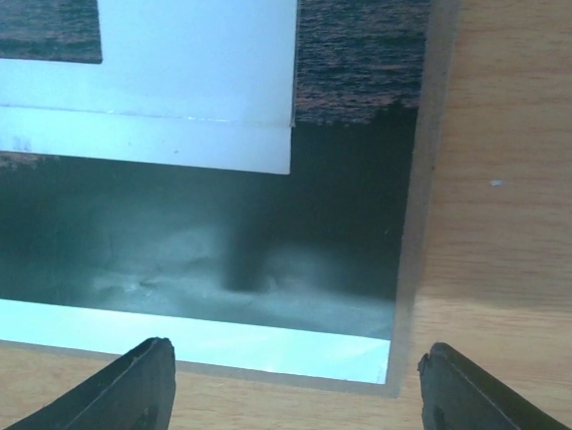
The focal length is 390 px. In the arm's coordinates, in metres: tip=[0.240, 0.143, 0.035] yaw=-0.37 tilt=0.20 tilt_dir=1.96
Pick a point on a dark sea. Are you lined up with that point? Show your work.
Dark sea: pixel (363, 34)
Spot straight below the gripper: (312, 305)
Offset right in the image ≈ 0.012 m
Offset up in the image ≈ 0.076 m
Image right, in the arm's axes = (cos(yaw), sin(yaw)) = (cos(-0.37), sin(-0.37)) = (0.932, -0.362)
Image up, in the arm's axes = (-sin(yaw), cos(yaw)) = (0.362, 0.932)
Move = offset right * image right + offset up * image up = 0.012 * (0.932, -0.362) + 0.076 * (0.362, 0.932) = (0.039, 0.066) m
Target = tip + move = (0.240, 0.143) + (0.039, 0.066) = (0.279, 0.209) m
Length of the move = sqrt(0.039^2 + 0.066^2) = 0.077 m
Lined up (within 0.02 m)? 0.077 >= 0.02, so no
